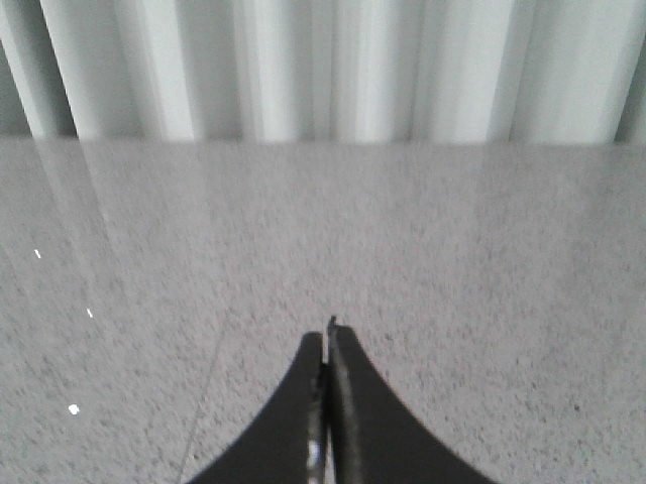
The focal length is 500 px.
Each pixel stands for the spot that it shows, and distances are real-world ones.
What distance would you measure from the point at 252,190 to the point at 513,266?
0.931 feet

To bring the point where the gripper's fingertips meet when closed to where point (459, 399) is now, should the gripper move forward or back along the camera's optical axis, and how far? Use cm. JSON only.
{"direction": "forward", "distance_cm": 19.9}

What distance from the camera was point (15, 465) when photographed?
0.281 metres

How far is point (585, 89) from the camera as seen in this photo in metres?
0.622

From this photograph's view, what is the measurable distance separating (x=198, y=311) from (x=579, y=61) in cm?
53.7

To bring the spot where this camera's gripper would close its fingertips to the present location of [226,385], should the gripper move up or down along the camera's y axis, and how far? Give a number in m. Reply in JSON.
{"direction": "down", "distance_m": 0.070}

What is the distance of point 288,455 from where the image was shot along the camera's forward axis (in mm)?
68

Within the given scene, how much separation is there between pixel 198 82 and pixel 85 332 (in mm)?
373

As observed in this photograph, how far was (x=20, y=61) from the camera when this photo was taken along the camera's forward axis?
2.076 ft

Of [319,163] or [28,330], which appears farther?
[319,163]

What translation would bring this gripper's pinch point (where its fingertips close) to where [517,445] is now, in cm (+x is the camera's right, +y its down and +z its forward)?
(11.1, 9.2, 17.3)

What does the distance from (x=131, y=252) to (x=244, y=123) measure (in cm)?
29.4

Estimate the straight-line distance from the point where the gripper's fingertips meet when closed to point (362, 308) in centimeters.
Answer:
27.6

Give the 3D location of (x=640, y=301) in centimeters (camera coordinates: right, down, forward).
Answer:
(25.1, 5.6, 39.2)

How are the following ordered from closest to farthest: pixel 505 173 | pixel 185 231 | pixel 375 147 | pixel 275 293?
pixel 275 293
pixel 185 231
pixel 505 173
pixel 375 147

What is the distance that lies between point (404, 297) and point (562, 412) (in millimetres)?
135

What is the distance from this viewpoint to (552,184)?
0.562 meters

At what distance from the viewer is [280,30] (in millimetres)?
593

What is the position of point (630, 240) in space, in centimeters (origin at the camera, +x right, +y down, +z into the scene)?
(28.8, 0.9, 46.6)

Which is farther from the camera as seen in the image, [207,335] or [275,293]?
[275,293]

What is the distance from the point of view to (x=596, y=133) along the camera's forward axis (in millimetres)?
646

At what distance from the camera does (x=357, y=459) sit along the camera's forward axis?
6.7 cm

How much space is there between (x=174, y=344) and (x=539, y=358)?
256 mm

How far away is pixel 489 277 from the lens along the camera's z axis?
41.9 centimetres

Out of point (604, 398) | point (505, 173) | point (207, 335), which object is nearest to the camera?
point (604, 398)

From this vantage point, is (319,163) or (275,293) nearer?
(275,293)

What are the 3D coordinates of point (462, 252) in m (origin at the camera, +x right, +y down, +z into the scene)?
(0.130, 0.020, 0.451)
